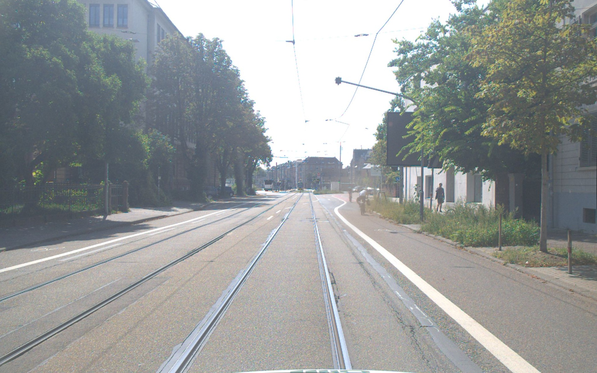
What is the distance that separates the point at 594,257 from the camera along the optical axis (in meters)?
10.6

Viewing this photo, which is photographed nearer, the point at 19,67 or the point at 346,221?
the point at 19,67

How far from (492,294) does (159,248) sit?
26.9 feet

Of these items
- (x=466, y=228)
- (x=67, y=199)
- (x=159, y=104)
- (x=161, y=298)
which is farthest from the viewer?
(x=159, y=104)

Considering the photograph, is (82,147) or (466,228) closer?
(466,228)

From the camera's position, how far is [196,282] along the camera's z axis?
26.5 ft

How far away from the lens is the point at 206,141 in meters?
53.6

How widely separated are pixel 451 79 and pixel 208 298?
1974 centimetres

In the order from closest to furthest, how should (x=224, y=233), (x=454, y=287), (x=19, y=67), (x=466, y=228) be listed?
(x=454, y=287)
(x=466, y=228)
(x=224, y=233)
(x=19, y=67)

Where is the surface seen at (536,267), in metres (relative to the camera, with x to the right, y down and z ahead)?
(4.72, 1.63, 10.16)

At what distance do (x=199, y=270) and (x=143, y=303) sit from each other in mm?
2618

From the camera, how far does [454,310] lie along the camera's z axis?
6.38m

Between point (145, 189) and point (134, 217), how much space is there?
11319 millimetres

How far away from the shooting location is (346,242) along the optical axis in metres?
14.3

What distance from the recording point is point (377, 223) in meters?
22.6

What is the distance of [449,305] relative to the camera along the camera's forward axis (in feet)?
21.9

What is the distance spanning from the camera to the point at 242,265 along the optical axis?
10.1 m

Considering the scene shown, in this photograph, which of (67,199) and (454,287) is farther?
(67,199)

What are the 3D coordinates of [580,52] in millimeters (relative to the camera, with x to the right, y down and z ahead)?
(6075, -2742, 10997)

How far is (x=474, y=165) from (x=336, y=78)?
26.0 feet

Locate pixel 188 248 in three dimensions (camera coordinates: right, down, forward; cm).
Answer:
(-291, 156, 1272)

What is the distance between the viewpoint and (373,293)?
743 cm

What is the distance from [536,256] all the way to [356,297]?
584cm
